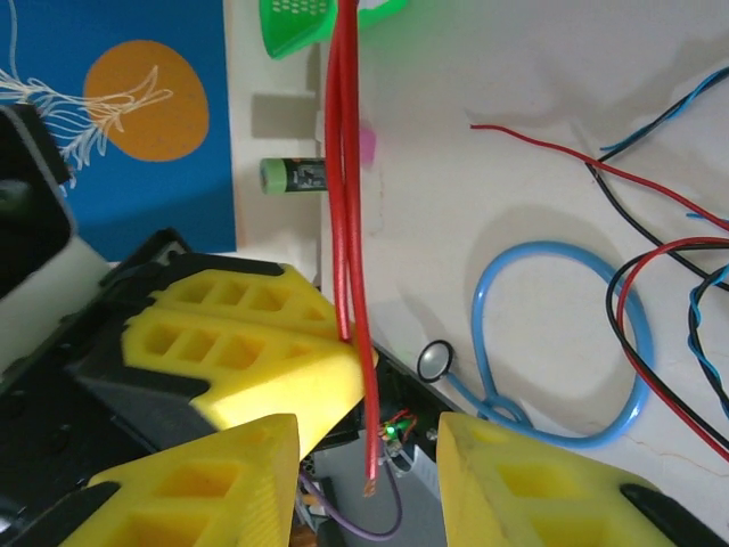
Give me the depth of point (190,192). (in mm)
683
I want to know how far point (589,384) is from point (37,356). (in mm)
313
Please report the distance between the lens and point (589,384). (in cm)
30.7
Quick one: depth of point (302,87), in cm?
71.9
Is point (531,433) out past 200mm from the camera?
yes
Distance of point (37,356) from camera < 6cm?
no
